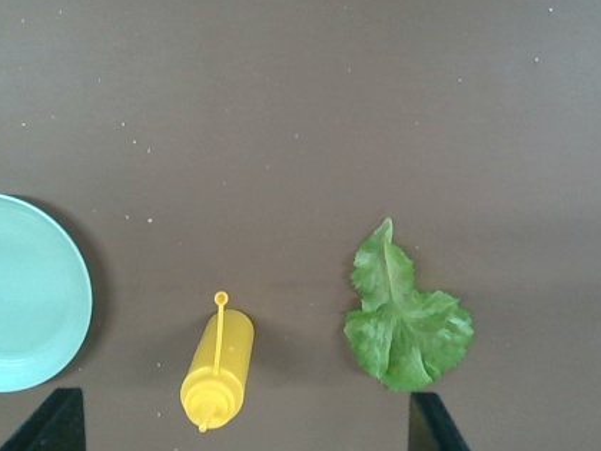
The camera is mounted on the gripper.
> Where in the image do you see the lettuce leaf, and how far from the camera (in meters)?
(404,322), 0.55 m
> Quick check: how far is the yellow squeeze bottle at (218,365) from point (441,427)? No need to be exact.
0.31 m.
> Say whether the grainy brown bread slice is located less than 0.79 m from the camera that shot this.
Not in view.
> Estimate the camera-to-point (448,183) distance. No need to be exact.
0.53 m.
